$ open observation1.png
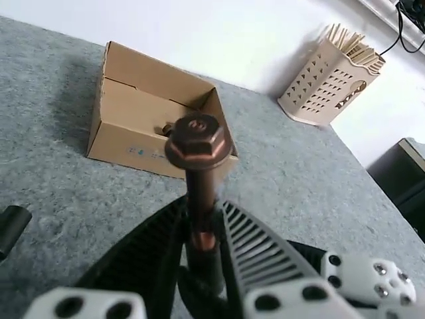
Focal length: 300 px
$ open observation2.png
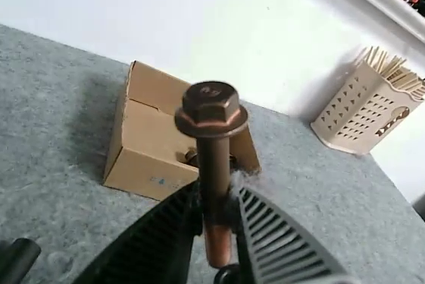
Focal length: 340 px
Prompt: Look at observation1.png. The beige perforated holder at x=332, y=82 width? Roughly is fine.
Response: About 0.15 metres, judging by the image.

